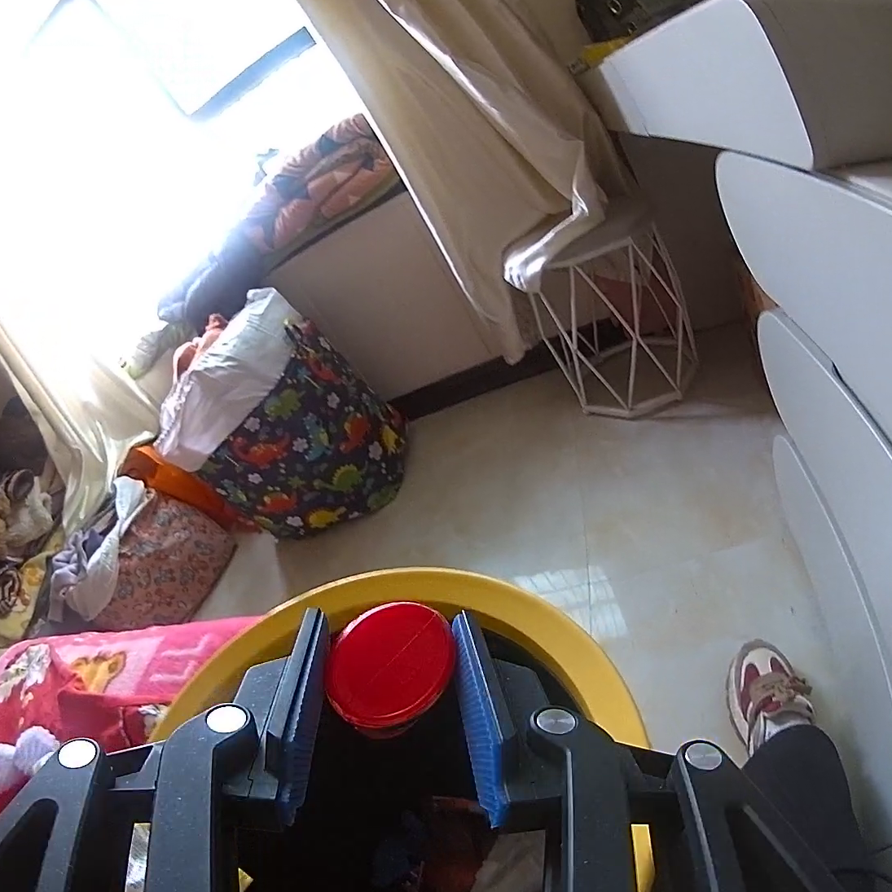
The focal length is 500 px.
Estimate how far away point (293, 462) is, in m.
1.206
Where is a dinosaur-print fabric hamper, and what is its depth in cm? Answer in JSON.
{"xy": [318, 457], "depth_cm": 122.1}
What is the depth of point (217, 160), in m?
1.670
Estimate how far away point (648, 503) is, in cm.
85.4
